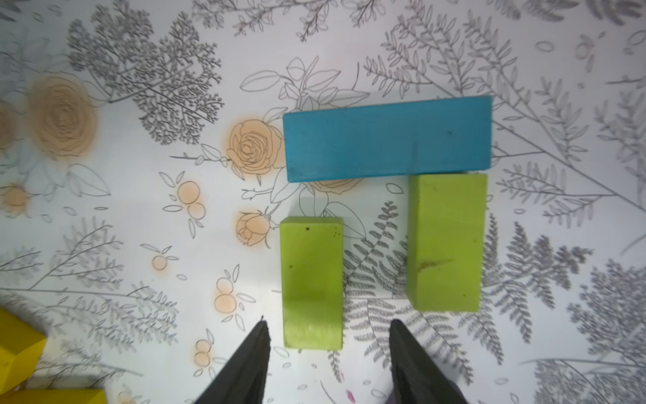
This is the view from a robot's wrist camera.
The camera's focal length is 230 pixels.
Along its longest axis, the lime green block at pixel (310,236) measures 0.061m.
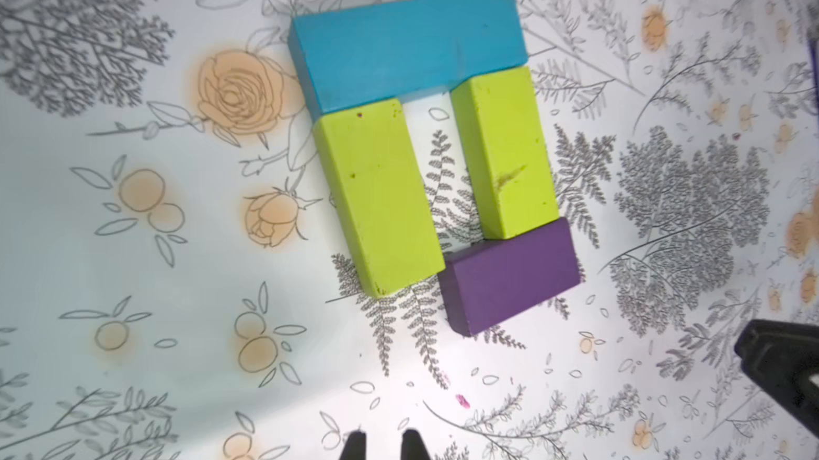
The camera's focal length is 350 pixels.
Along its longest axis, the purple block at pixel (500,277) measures 0.061m.
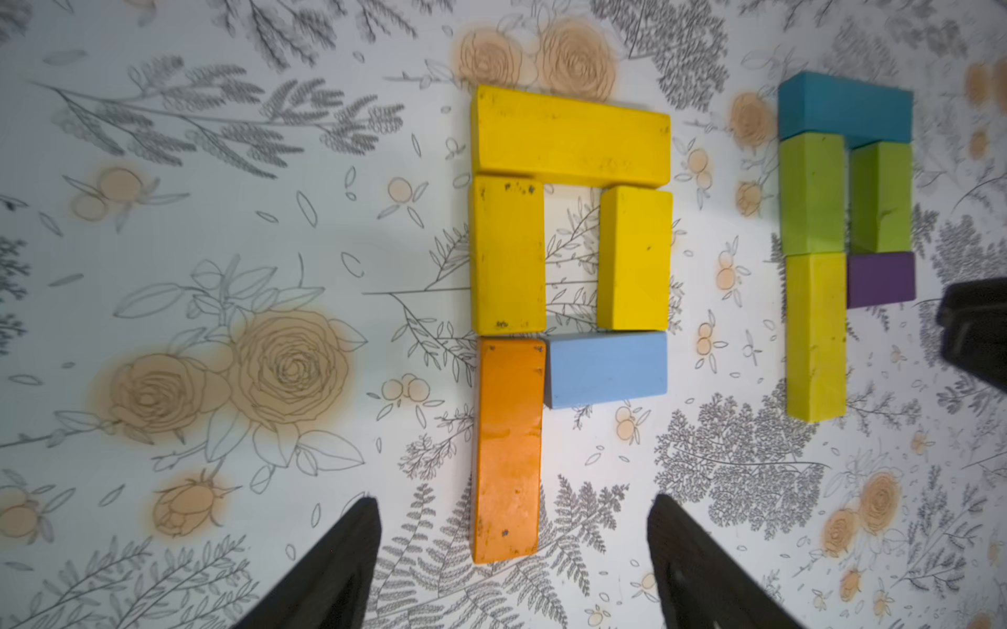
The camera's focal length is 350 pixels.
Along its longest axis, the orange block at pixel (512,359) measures 0.088m.
